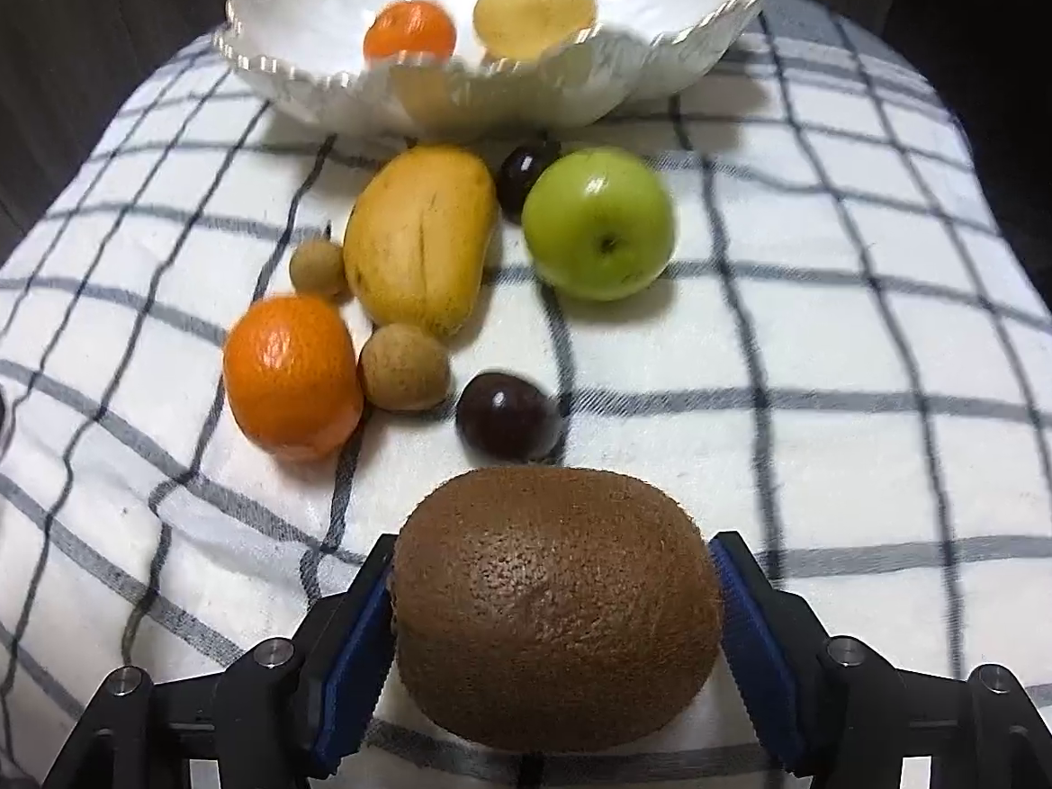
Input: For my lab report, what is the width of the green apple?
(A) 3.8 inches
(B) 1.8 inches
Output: (B)
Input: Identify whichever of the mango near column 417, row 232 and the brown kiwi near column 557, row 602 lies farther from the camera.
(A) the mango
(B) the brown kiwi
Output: (A)
